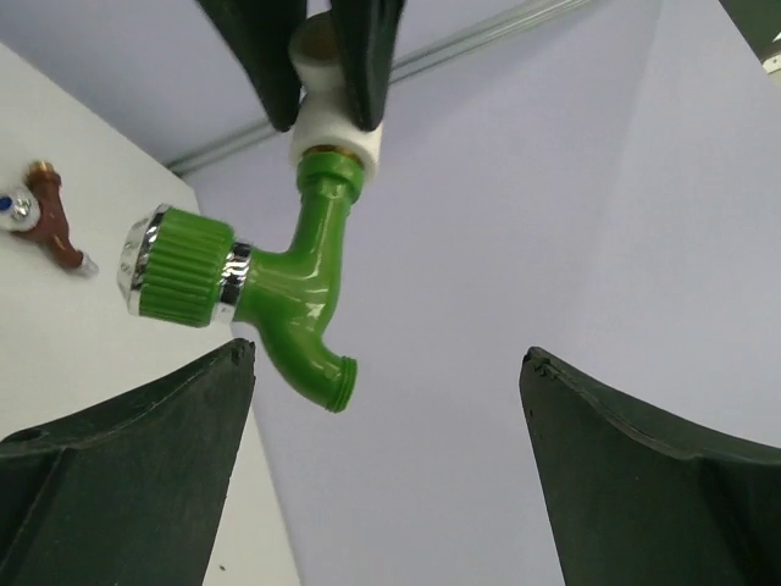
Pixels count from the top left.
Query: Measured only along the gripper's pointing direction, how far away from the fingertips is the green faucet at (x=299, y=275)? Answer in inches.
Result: 1.1 inches
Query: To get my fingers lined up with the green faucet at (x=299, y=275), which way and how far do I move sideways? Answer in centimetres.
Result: Left 2.9 centimetres
